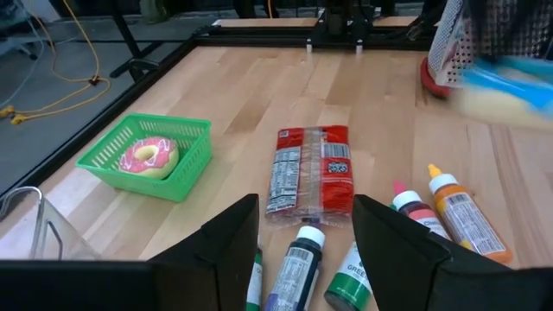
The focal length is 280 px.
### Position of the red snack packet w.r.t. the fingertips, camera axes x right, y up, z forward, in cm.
(3.1, -0.6, 23.5)

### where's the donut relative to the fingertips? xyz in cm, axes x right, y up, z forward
(-19.0, 1.6, 27.6)

